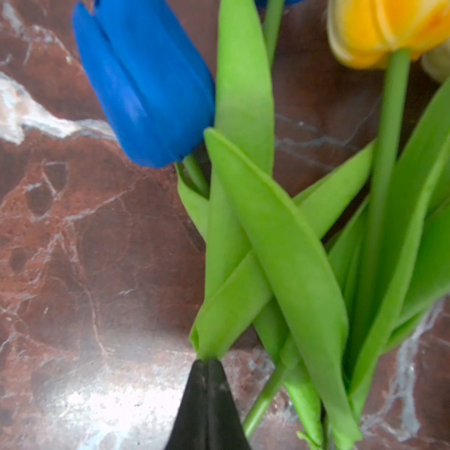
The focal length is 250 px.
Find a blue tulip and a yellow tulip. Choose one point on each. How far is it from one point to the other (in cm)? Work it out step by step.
Blue tulip: at (149, 74), depth ≈ 7.1 cm
Yellow tulip: at (371, 27), depth ≈ 6.3 cm
Gap in the image plane ≈ 5.8 cm
Depth gap = 7.1 - 6.3 = 0.8 cm
Total distance = √(gap in the image plane² + depth gap²) = √(5.8² + 0.8²) = 5.9 cm
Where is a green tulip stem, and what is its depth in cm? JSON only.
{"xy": [201, 182], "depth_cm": 8.8}
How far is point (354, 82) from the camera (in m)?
0.093
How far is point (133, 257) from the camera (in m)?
0.103
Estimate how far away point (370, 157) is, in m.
0.077
